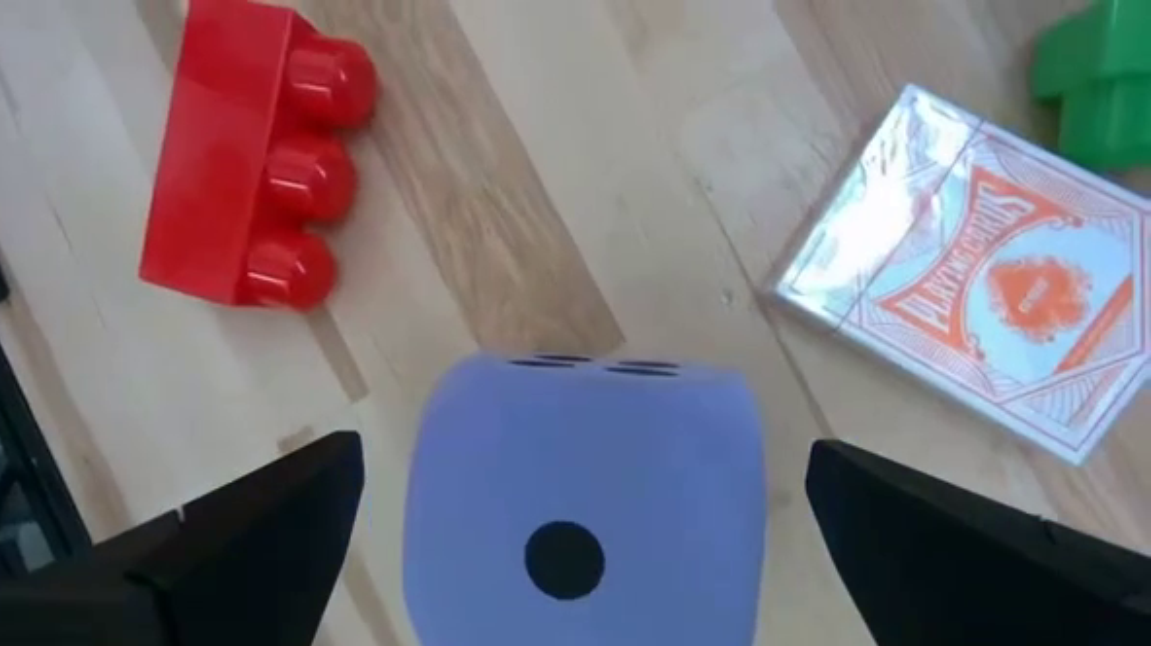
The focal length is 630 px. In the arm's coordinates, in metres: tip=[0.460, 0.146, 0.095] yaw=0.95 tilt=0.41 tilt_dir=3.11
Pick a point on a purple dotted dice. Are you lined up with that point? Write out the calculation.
Purple dotted dice: at (577, 518)
Going straight down, the gripper lands at: (606, 439)
Gap right in the image ~ -0.006 m
Gap up in the image ~ -0.016 m
Image right, in the arm's axes = (cos(yaw), sin(yaw)) = (cos(0.95), sin(0.95)) = (0.582, 0.813)
Image up, in the arm's axes = (-sin(yaw), cos(yaw)) = (-0.813, 0.582)
Move = gap right * image right + gap up * image up = -0.006 * (0.582, 0.813) + (-0.016) * (-0.813, 0.582) = (0.010, -0.014) m
Goal = tip + move = (0.460, 0.146) + (0.010, -0.014) = (0.470, 0.132) m
Length of the move = sqrt(0.010**2 + (-0.014)**2) = 0.017 m
Lined up (within 0.02 m)? 0.017 < 0.02, so yes
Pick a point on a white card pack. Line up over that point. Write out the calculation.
White card pack: at (968, 273)
Going straight down, the gripper lands at: (606, 439)
Gap right in the image ~ 0.089 m
Gap up in the image ~ 0.039 m
Image right, in the arm's axes = (cos(yaw), sin(yaw)) = (cos(0.95), sin(0.95)) = (0.582, 0.813)
Image up, in the arm's axes = (-sin(yaw), cos(yaw)) = (-0.813, 0.582)
Move = gap right * image right + gap up * image up = 0.089 * (0.582, 0.813) + 0.039 * (-0.813, 0.582) = (0.020, 0.095) m
Goal = tip + move = (0.460, 0.146) + (0.020, 0.095) = (0.480, 0.241) m
Length of the move = sqrt(0.020**2 + 0.095**2) = 0.097 m
Lined up already (within 0.02 m)? 0.097 >= 0.02, so no
